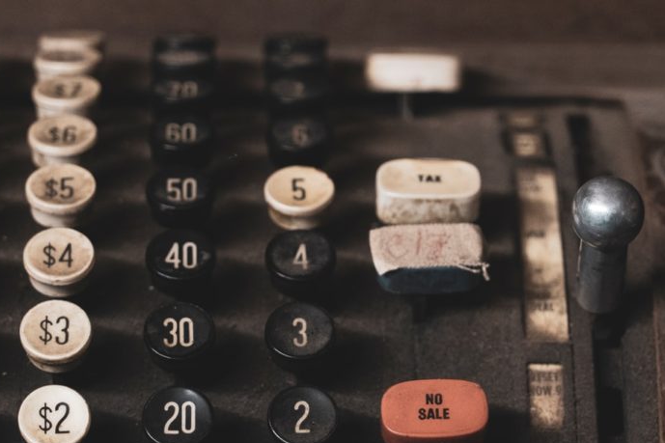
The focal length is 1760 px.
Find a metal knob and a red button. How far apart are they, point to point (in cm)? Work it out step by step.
Metal knob: at (605, 239), depth ≈ 38.7 cm
Red button: at (434, 415), depth ≈ 39.5 cm
Difference across the image ≈ 5.4 cm
Depth difference = 39.5 − 38.7 = 0.8 cm
Distance = √(difference across the image² + depth difference²) = √(5.4² + 0.8²) = 5.5 cm
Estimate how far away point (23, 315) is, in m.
0.417
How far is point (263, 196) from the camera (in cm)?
43.8
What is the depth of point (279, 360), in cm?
40.5
